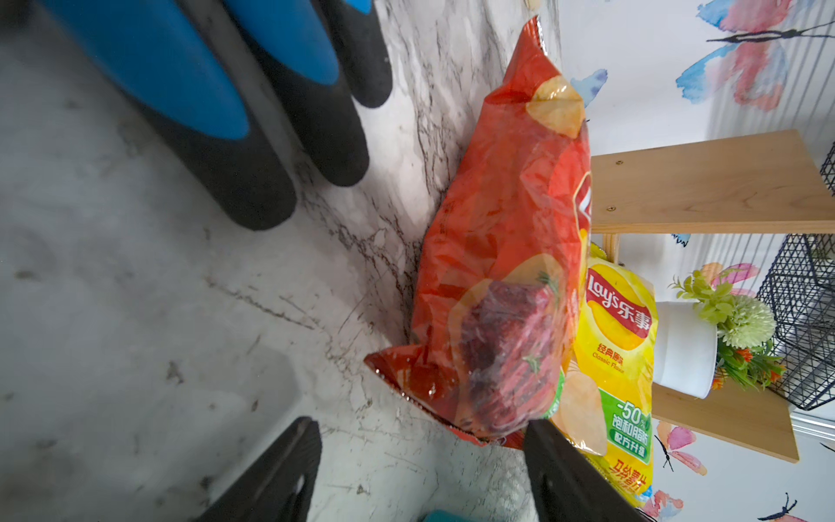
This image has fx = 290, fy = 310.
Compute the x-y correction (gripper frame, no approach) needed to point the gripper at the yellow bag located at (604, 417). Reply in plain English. To center the yellow bag located at (604, 417) on the tool axis, the gripper moves 14.0 centimeters right and 11.0 centimeters down.
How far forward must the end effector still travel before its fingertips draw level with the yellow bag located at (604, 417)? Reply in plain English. Only counting the approach direction, the yellow bag located at (604, 417) is forward of the fingertip plane by 8.8 centimeters.
